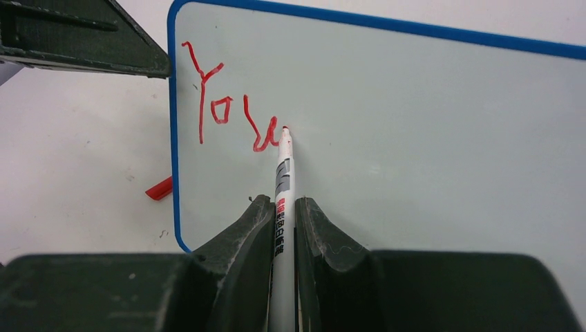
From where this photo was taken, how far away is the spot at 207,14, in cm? It's about 18.5 centimeters away.
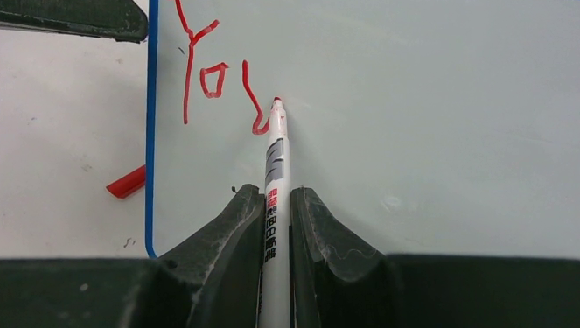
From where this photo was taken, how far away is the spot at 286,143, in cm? It's about 16.7 centimeters away.
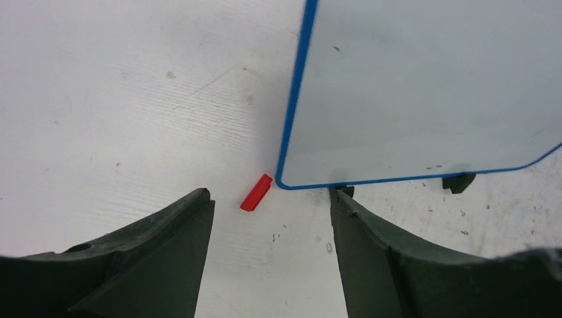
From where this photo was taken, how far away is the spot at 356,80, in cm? It's about 17.9 centimeters away.
